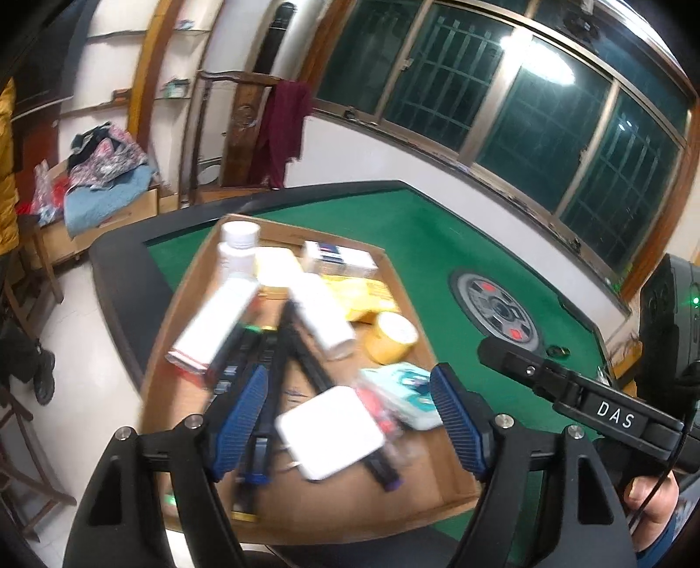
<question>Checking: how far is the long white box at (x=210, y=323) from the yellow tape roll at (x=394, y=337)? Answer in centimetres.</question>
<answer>14.6cm</answer>
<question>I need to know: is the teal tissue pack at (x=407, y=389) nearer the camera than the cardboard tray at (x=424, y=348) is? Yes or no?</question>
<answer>yes</answer>
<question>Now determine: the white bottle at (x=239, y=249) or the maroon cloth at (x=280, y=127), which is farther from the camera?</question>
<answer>the maroon cloth</answer>
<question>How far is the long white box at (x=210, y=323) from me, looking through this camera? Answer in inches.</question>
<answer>6.5in</answer>
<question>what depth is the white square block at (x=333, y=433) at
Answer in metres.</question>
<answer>0.138m</answer>
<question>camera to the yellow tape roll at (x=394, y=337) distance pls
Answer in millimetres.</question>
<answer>224mm</answer>
